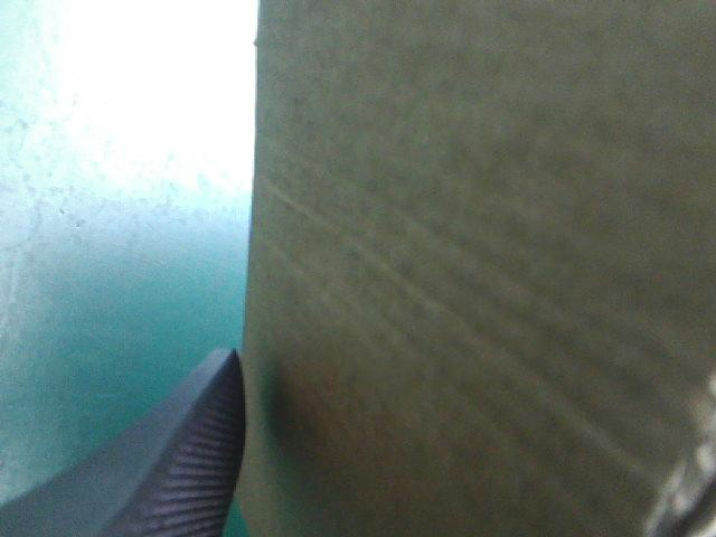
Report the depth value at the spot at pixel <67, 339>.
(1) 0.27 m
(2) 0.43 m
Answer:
(1) 0.27 m
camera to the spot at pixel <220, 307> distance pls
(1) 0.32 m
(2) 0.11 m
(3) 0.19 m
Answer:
(1) 0.32 m
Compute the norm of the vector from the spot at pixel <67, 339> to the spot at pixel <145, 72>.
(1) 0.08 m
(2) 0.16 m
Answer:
(2) 0.16 m
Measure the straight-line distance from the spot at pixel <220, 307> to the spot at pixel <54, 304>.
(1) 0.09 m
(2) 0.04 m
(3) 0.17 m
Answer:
(1) 0.09 m
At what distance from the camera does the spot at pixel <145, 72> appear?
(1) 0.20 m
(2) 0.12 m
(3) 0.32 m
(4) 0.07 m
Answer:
(3) 0.32 m
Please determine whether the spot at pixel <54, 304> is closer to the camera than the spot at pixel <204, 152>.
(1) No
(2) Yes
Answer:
(2) Yes
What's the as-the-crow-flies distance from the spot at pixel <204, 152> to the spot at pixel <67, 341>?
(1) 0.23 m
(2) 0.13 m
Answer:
(2) 0.13 m
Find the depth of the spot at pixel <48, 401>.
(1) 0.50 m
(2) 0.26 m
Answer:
(2) 0.26 m
